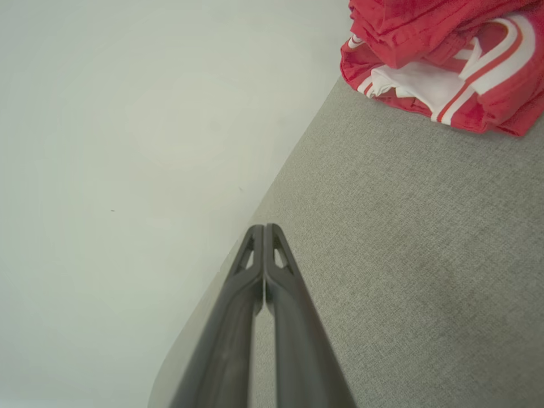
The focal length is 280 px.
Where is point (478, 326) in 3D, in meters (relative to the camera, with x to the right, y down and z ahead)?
(0.110, 0.065, 0.139)

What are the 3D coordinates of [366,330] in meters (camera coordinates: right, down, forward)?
(0.068, 0.091, 0.193)

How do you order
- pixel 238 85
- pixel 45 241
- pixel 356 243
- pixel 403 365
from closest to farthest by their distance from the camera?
pixel 403 365 → pixel 356 243 → pixel 238 85 → pixel 45 241

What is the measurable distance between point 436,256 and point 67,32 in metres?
0.700

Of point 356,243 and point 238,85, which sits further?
point 238,85

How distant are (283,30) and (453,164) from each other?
19.61 inches

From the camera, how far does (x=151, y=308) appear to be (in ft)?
2.579

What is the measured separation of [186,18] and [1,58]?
0.360 metres

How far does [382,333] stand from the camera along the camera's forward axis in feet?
0.595

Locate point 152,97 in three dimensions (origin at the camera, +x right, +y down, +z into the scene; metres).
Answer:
(-0.248, -0.220, 0.588)

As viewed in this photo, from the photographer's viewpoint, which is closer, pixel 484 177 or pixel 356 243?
pixel 484 177

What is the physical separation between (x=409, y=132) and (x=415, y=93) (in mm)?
44

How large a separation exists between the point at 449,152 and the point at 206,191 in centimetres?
55.5

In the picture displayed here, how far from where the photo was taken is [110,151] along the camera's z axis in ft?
2.026

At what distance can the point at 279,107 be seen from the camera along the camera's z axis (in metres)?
0.620

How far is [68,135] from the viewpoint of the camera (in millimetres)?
595

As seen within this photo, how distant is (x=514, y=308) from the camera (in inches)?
5.11

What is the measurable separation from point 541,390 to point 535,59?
0.549 feet

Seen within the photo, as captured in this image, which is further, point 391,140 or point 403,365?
point 391,140

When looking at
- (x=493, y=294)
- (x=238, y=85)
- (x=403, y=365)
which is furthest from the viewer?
(x=238, y=85)

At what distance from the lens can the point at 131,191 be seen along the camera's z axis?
2.148 ft

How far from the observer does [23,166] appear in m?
0.603

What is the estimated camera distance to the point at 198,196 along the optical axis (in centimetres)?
67.8
